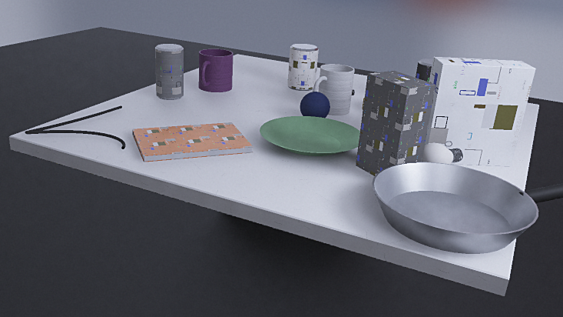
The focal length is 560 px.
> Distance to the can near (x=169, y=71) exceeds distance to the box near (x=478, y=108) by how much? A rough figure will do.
27 centimetres
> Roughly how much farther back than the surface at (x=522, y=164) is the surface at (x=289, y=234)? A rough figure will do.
149 centimetres
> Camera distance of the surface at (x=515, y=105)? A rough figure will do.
105 centimetres
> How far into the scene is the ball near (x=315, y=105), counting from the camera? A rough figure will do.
122 centimetres
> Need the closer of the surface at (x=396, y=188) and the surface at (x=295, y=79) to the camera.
the surface at (x=396, y=188)
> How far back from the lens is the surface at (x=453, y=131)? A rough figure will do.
106 centimetres
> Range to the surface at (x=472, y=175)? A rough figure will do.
95 centimetres
